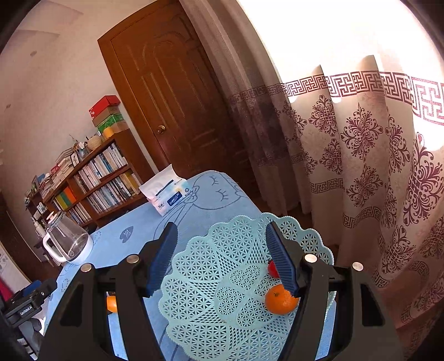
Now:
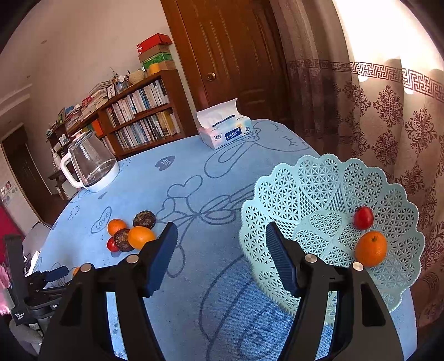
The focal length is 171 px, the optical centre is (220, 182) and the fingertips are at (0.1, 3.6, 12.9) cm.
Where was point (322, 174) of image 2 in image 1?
[237, 234]
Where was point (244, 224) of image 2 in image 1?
[164, 294]
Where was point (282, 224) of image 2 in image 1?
[204, 285]
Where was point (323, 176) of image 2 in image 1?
[238, 235]
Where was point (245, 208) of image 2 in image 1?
[165, 282]
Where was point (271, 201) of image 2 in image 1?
[191, 269]
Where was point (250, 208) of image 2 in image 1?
[170, 280]
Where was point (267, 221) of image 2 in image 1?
[188, 286]
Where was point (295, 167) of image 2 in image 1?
[207, 236]
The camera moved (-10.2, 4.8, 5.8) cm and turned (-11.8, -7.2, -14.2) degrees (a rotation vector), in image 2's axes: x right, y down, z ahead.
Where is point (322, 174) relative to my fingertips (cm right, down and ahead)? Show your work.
Same point in image 1: (237, 234)
Lens distortion: too large to triangulate
Depth by eye ~ 21.4 cm
Right of the camera ~ 14.8 cm
Down from the camera ~ -1.0 cm
From the fingertips = (right, down, depth) - fingertips = (14.8, -1.0, 21.4) - (0.1, 3.6, 12.9) = (14.7, -4.6, 8.5) cm
Between the fingers? no
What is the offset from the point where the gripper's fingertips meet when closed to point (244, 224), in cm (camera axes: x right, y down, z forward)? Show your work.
Same point in image 1: (164, 294)
Lens distortion: too large to triangulate
Depth by eye ~ 16.0 cm
Right of the camera ~ 2.3 cm
Down from the camera ~ 4.1 cm
From the fingertips = (right, down, depth) - fingertips = (2.3, 4.1, 16.0) - (0.1, 3.6, 12.9) = (2.2, 0.5, 3.1) cm
Between the fingers? no
